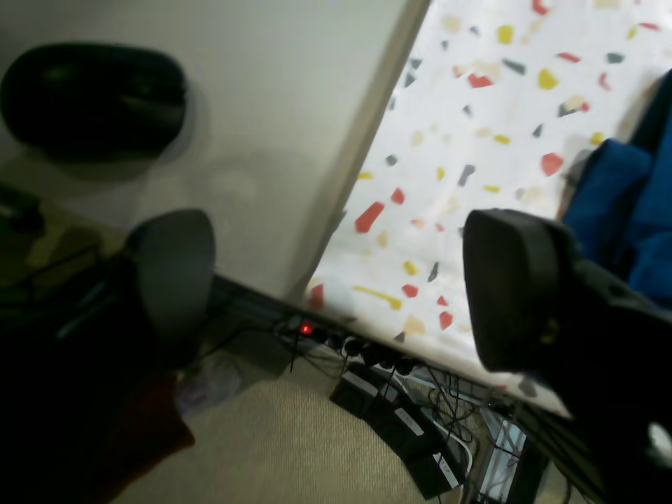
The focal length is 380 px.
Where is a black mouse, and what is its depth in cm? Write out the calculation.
Position in the image: (94, 98)
Edge pixels: (92, 43), (92, 162)
Size in the image = 162 - 43 = 119 px
Physical size ~ 6.9 cm
Depth = focal length * physical size / size in the image = 380 * 6.9 / 119 = 22.0 cm
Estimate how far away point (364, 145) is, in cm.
23.1
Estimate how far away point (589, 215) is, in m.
0.21
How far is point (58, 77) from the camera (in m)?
0.21
